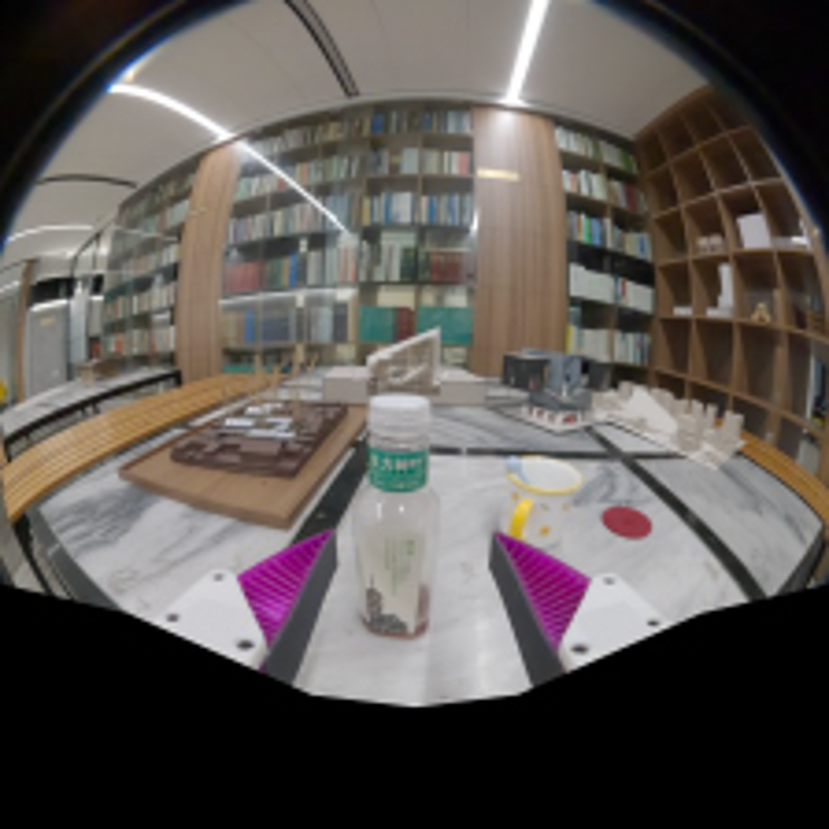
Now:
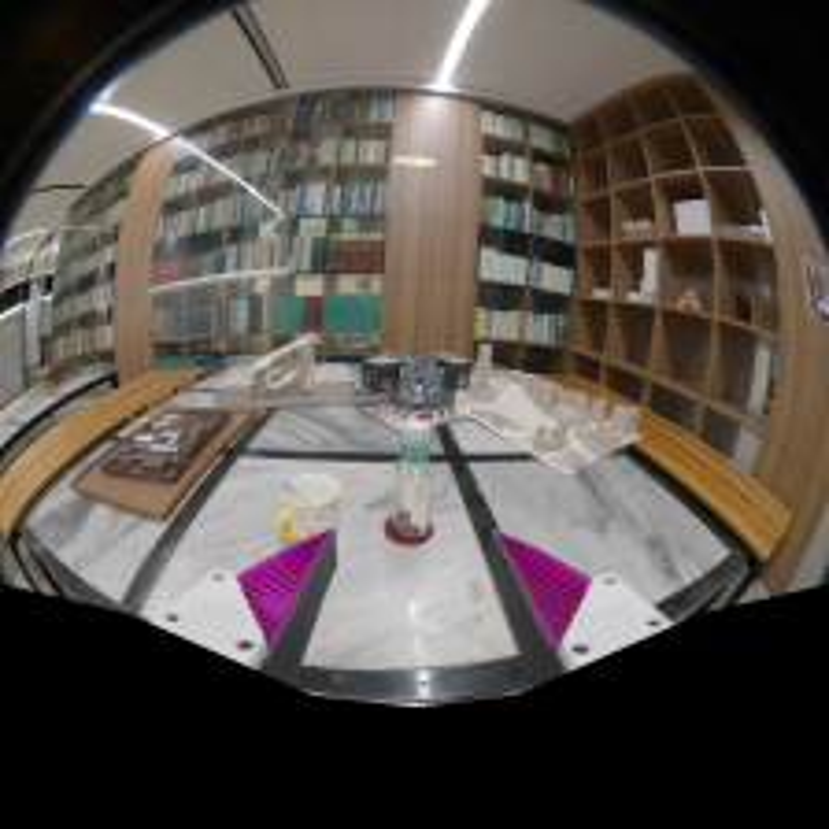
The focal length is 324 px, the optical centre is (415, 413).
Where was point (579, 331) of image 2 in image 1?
[661, 350]
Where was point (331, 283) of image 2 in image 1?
[421, 294]
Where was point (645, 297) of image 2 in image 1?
[724, 312]
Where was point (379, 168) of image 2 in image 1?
[465, 179]
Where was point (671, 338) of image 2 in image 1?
[747, 353]
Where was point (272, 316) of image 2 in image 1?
[358, 326]
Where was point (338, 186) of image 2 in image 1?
[425, 197]
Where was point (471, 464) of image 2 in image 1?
[639, 461]
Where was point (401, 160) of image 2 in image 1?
[486, 173]
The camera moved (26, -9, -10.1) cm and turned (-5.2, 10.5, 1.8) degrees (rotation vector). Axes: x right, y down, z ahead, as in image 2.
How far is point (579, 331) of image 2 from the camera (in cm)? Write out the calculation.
In image 1: (661, 350)
Lens distortion: too large to triangulate
Estimated depth ≈ 263.2 cm
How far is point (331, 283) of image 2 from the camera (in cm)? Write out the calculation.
In image 1: (421, 294)
Lens distortion: too large to triangulate
Estimated depth ≈ 237.3 cm
